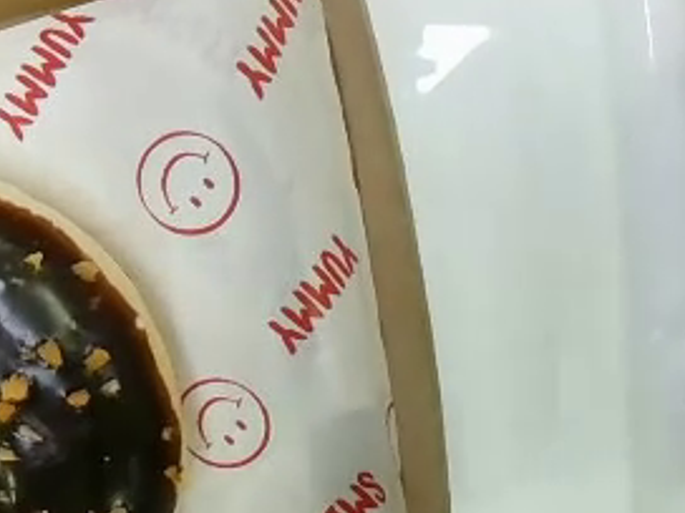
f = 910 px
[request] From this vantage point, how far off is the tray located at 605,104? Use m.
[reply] 0.144 m.
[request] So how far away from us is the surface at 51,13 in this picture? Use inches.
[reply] 5.6 in.
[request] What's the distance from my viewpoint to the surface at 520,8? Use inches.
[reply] 5.5 in.
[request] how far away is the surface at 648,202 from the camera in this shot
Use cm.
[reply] 14.8 cm.
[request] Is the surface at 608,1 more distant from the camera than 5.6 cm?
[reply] Yes.
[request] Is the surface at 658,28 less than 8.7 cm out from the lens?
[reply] No.
